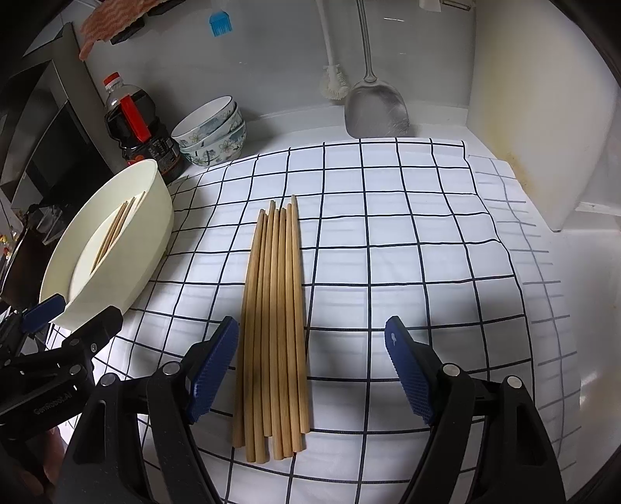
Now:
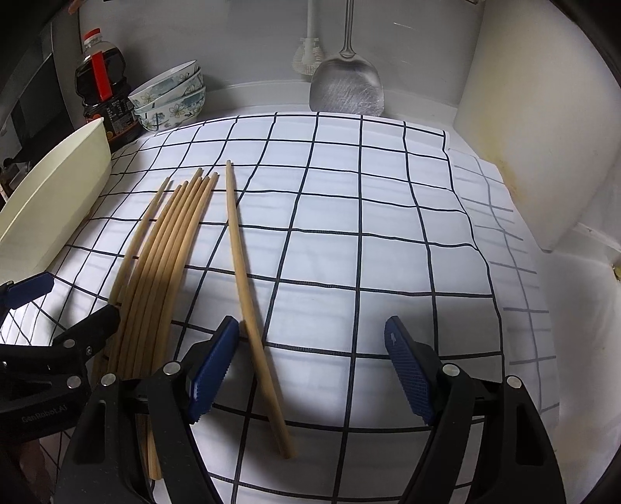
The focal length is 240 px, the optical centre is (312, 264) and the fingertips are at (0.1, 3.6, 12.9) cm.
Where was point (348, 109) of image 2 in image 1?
[380, 130]
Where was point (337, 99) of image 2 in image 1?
[370, 122]
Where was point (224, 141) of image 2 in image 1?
[284, 173]
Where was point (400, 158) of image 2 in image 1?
[433, 173]
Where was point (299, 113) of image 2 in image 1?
[343, 142]
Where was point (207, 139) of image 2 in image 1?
[268, 172]
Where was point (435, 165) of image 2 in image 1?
[460, 174]
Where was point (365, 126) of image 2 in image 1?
[401, 148]
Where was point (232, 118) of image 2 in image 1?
[284, 150]
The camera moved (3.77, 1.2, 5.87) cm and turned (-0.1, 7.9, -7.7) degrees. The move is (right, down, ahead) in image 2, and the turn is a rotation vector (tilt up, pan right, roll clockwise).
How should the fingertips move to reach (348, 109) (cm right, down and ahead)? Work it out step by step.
Match in image 1: (380, 130)
Lens distortion: too large to triangulate
Depth ≈ 23.9 cm
Right of the camera ≈ 4.3 cm
Down from the camera ≈ -18.4 cm
From the fingertips = (right, down, depth) - fingertips = (4.3, -18.4, 23.9) - (0.1, 3.6, 12.9) = (4.2, -22.0, 11.0) cm
Between the fingers? no
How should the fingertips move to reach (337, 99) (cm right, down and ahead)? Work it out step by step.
Match in image 1: (370, 122)
Lens distortion: too large to triangulate
Depth ≈ 23.3 cm
Right of the camera ≈ 3.0 cm
Down from the camera ≈ -19.5 cm
From the fingertips = (right, down, depth) - fingertips = (3.0, -19.5, 23.3) - (0.1, 3.6, 12.9) = (2.9, -23.1, 10.4) cm
Between the fingers? no
